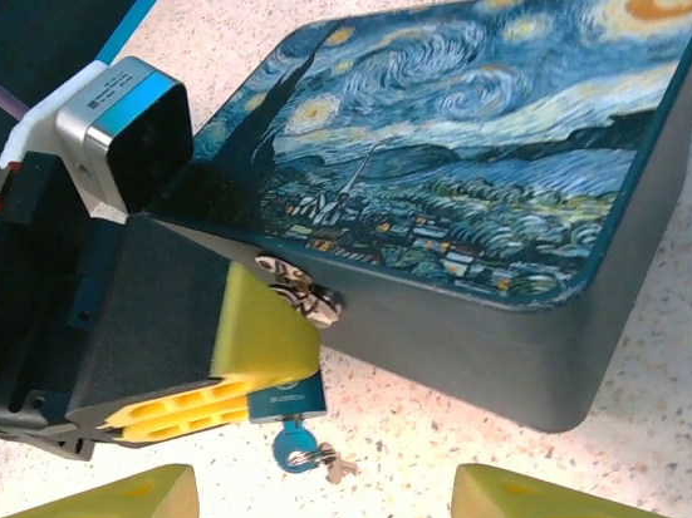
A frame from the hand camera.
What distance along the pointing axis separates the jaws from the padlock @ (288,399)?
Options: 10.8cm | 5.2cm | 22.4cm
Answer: 5.2cm
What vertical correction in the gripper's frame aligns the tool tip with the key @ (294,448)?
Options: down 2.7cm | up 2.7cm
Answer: down 2.7cm
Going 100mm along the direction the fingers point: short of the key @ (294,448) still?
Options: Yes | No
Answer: No
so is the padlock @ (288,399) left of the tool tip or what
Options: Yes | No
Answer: Yes
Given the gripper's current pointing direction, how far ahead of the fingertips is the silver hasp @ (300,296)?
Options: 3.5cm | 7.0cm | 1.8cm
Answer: 7.0cm
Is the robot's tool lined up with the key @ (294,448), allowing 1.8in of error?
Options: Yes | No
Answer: Yes
